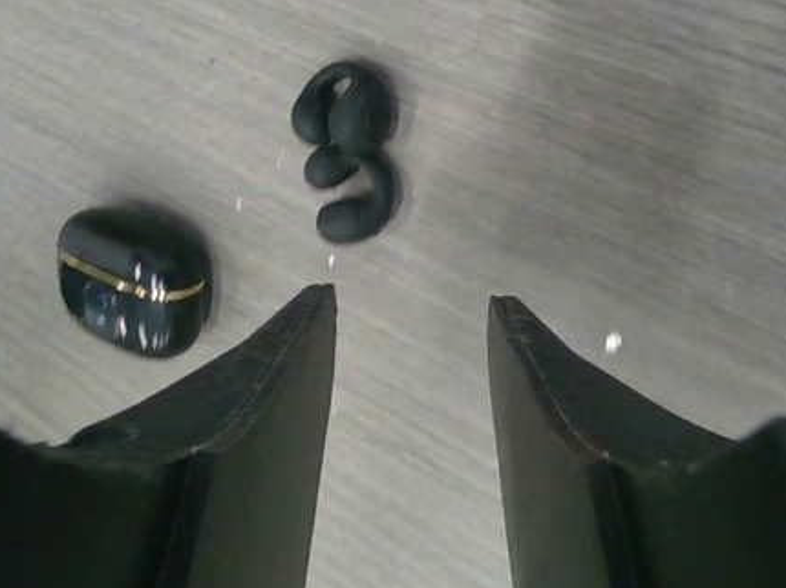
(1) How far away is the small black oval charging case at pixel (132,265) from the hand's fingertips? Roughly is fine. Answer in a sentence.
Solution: The distance separating the small black oval charging case at pixel (132,265) from the fingertips is 4 inches.
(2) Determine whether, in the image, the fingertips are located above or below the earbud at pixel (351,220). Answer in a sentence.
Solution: The fingertips appear below the earbud at pixel (351,220) in the image.
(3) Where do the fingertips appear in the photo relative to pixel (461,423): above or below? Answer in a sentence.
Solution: The fingertips appear above pixel (461,423) in the photo.
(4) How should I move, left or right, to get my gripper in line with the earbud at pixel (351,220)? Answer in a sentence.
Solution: To grasp the earbud at pixel (351,220), the jaws have to slide left.
